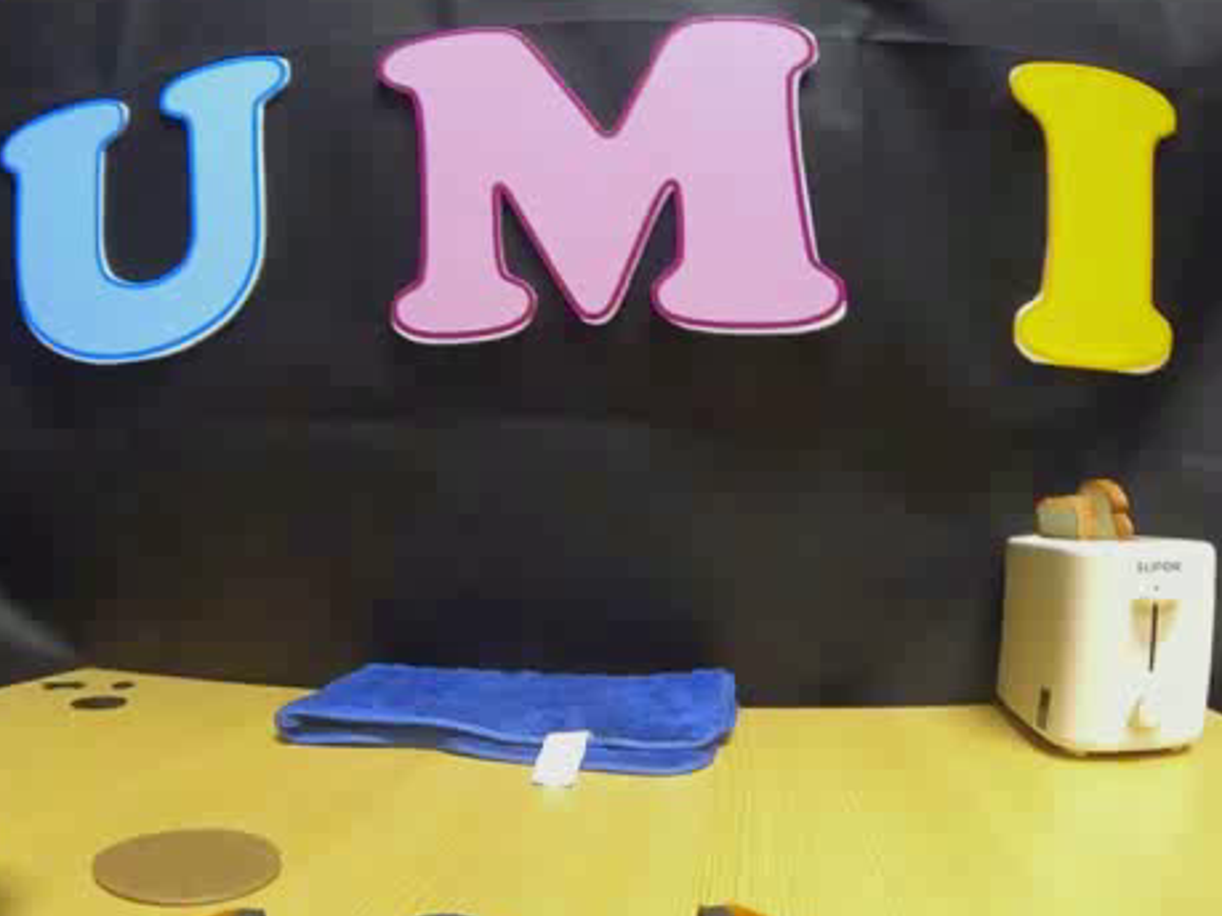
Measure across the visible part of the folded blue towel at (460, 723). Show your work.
Actual size ≈ 36.5 cm
Edges: (275, 720), (733, 728)
Size in the image = √((733 − 275)² + (728 − 720)²) = 458 px
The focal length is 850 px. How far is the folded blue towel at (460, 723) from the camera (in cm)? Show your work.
Distance from the camera = focal length × actual size / size in the image = 850 × 36.5 / 458 = 67.7 cm
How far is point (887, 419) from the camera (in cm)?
64.3
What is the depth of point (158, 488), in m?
0.79
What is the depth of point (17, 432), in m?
0.79
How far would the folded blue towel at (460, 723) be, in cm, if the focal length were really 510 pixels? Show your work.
Distance from the camera = focal length × actual size / size in the image = 510 × 36.5 / 458 = 40.6 cm
